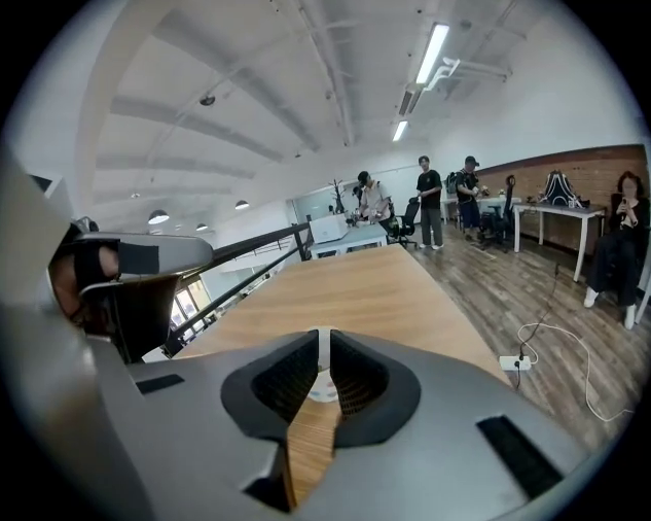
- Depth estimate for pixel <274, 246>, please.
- approximately 6350 mm
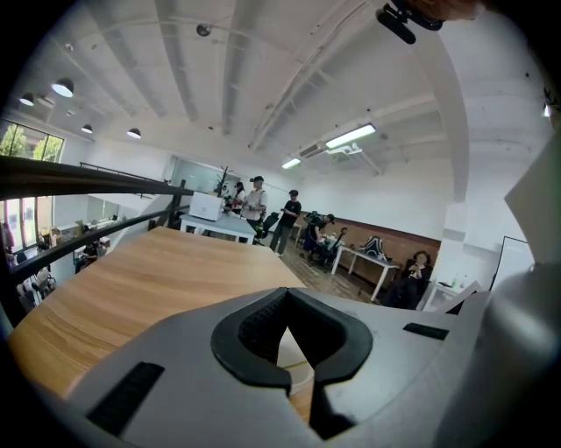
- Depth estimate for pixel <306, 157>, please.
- approximately 3540 mm
